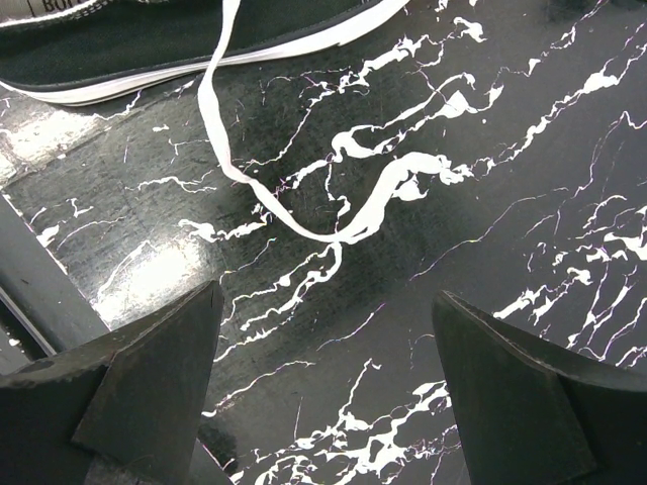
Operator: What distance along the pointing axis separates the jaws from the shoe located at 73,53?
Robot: 3.8 inches
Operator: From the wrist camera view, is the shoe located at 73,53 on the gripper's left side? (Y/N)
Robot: Y
